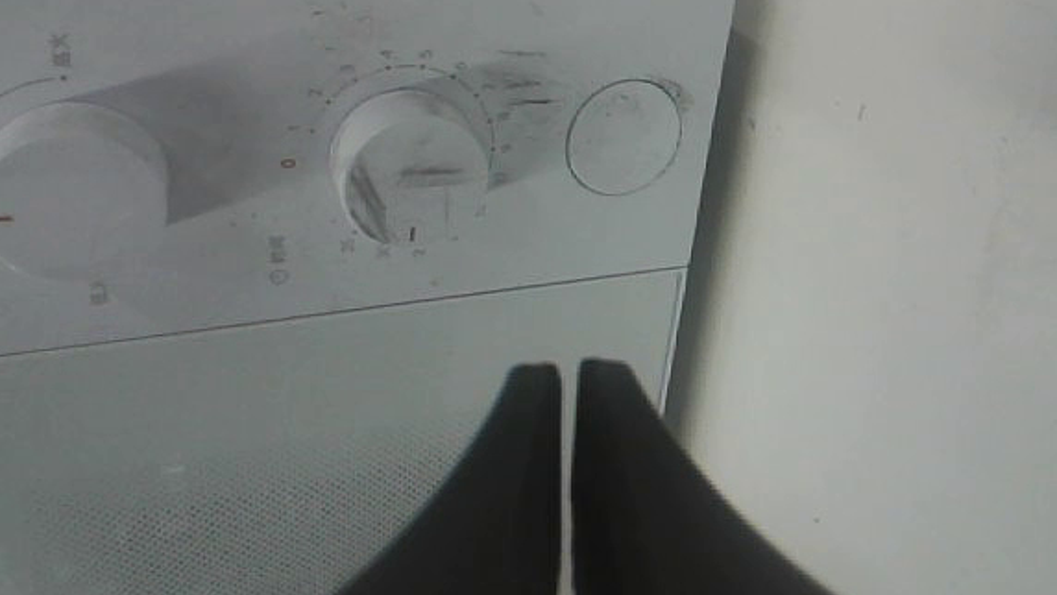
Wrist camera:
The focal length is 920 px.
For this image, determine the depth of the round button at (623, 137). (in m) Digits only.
0.260

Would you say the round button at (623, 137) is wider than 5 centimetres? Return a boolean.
False

